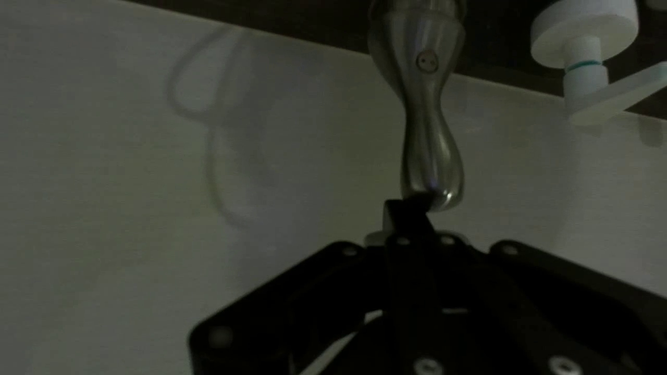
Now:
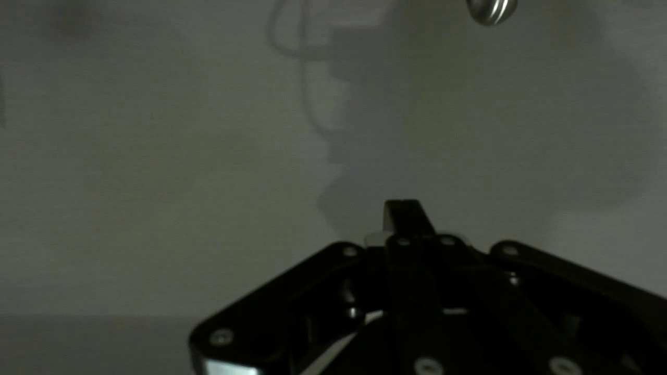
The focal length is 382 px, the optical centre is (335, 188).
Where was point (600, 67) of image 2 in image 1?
[550, 190]
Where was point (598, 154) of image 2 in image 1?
hidden
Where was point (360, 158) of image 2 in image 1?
[263, 260]
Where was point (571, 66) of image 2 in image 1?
[521, 184]
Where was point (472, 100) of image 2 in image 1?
hidden
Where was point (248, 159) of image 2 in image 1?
[97, 242]
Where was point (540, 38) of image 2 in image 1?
[492, 148]
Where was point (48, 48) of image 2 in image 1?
out of view
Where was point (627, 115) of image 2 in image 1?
[574, 249]
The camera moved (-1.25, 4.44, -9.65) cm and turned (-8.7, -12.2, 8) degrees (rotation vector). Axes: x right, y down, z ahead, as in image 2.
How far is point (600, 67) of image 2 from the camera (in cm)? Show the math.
Match in image 1: (550, 190)
Lens distortion: small
Corrected for the turn = (550, 190) rotated by (8.7, 12.2, -8) degrees = (673, 85)
Parallax in x = 673 - 600 = 73 px
Pixels from centre = 673 - 335 = 338 px
Depth = (focal length * move right - pixels from centre * move ahead) / parallax = (382 * (-1.25) - 338 * (-9.65)) / 73 = (-477.5 - (-3261.7)) / 73 = 2784.2 / 73 = 38.1 cm
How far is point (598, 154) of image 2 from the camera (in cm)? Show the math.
Match in image 1: hidden, so can't triangulate
Depth ≈ 38.9 cm
